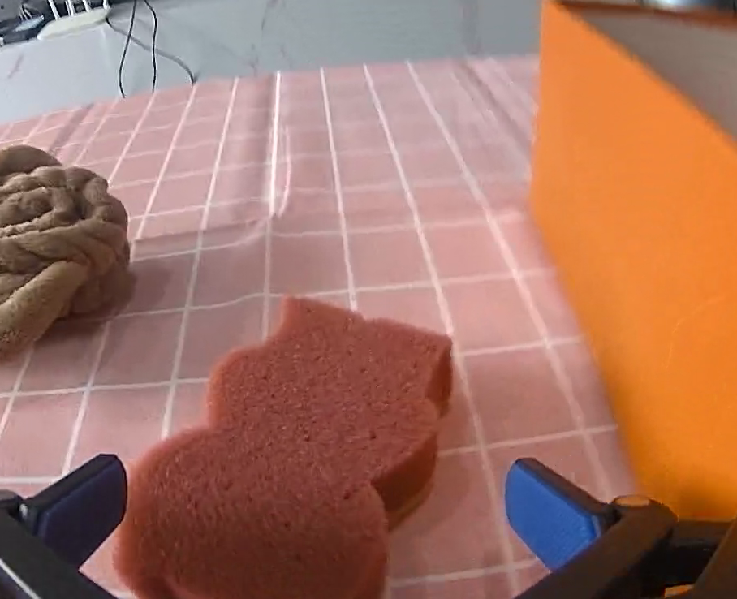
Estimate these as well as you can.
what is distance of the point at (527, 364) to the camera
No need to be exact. 232 mm from the camera.
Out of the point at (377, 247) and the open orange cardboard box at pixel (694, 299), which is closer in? It's the open orange cardboard box at pixel (694, 299).
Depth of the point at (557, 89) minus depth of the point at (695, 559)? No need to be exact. About 161 mm further away.
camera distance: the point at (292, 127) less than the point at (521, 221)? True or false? false
